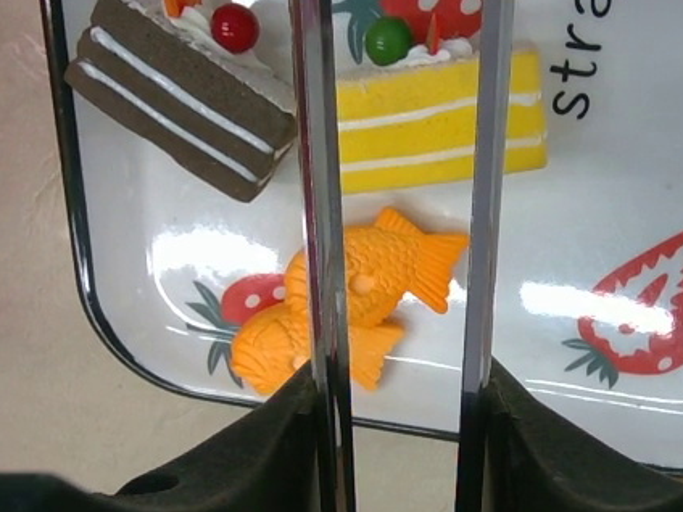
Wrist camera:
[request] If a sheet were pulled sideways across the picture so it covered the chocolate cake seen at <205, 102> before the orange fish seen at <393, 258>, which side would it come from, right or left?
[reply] left
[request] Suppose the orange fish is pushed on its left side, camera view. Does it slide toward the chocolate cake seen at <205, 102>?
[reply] no
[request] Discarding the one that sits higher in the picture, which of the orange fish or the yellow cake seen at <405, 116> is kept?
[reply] the orange fish
